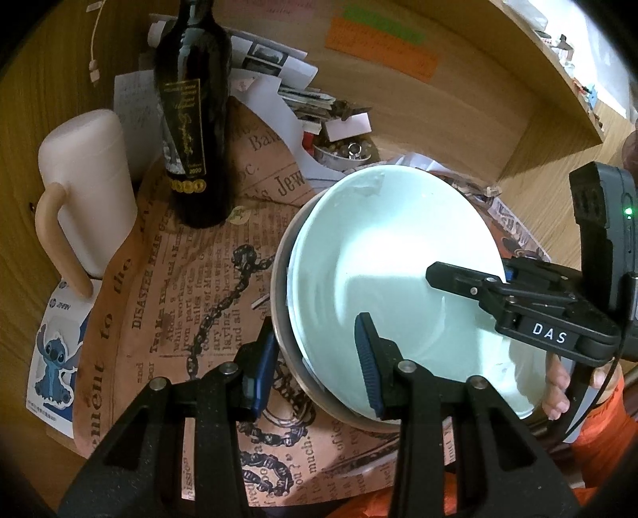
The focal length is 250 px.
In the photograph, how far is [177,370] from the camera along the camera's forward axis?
144mm

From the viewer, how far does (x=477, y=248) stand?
14.9 cm

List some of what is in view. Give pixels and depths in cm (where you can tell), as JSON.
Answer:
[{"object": "printed paper sheet", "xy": [168, 319], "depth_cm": 17.4}, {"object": "pinkish mug", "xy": [92, 187]}, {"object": "dark wine bottle", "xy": [191, 120], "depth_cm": 16.1}]

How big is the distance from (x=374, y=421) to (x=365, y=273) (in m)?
0.095

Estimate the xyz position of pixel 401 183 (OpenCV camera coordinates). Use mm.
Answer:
(53, -46, 145)

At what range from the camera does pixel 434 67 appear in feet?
1.027

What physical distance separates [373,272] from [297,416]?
11.5cm

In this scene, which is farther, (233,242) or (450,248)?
(233,242)

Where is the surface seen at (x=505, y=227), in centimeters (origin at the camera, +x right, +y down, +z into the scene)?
(44.4, -6.9, 45.5)

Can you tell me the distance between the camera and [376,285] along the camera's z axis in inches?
6.41

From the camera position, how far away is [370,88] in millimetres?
354

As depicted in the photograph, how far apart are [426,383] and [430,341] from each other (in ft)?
0.327

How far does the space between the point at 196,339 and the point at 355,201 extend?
0.499ft

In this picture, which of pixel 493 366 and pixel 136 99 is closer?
pixel 493 366

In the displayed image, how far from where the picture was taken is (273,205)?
0.281 m

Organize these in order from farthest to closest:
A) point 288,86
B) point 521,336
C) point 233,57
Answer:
point 288,86
point 233,57
point 521,336

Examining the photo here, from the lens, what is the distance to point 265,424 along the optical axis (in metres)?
0.135

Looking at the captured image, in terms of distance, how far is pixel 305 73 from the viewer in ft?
0.751
